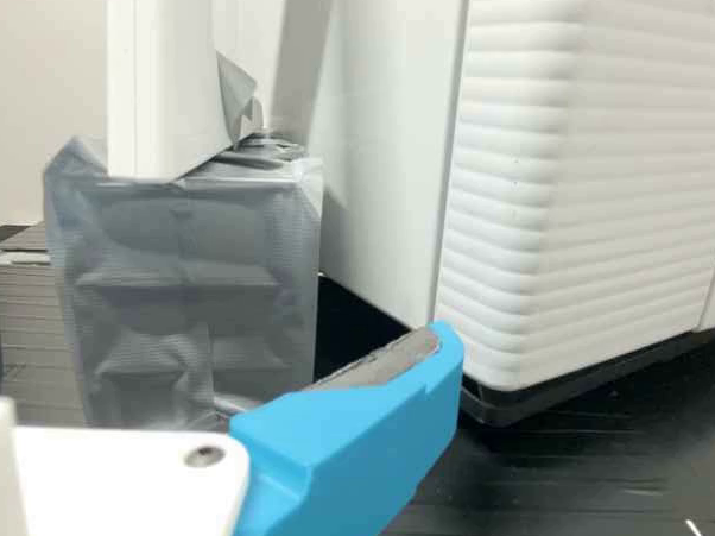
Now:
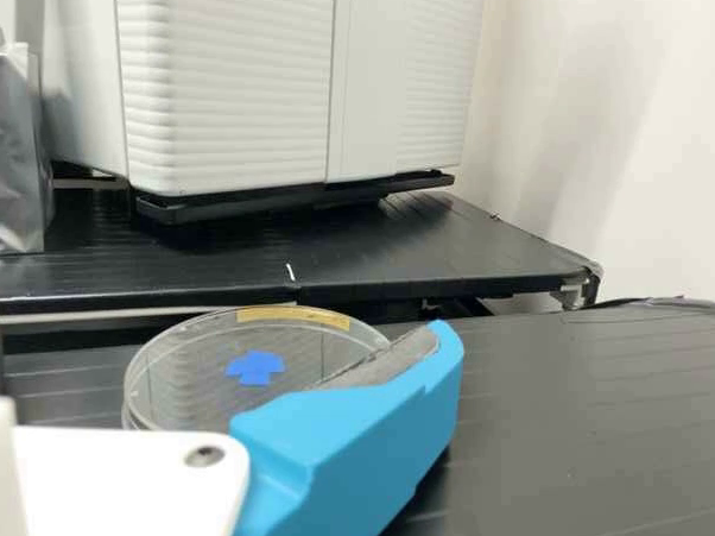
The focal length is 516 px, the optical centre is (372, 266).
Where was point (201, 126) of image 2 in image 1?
[567, 287]
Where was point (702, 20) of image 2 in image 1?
out of view
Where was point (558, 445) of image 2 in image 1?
out of view
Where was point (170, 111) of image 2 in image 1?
[532, 271]
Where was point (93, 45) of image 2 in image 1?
[397, 149]
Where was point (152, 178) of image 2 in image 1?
[483, 364]
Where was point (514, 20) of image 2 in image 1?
out of view
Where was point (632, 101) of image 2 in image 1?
out of view
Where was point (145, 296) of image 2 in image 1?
out of view
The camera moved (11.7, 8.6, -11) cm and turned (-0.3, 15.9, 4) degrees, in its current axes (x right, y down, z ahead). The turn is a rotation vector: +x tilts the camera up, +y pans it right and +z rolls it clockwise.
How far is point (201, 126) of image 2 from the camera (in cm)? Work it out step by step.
Match in image 1: (567, 287)
Lens distortion: small
With the camera's turn undone = (567, 287) rotated by (0.3, -15.9, -4) degrees = (416, 275)
Disparity in x = 416 - 201 = 215 px
Pixels from centre = 416 - 372 = 44 px
Depth = (focal length * move right - pixels from centre * move ahead) / disparity = (516 * 11.7 - 44 * (-11)) / 215 = (6037.2 - (-484)) / 215 = 6521.2 / 215 = 30.3 cm
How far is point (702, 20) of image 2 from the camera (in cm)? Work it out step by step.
Match in image 1: out of view, so can't triangulate
Depth by eye ~ 32.3 cm
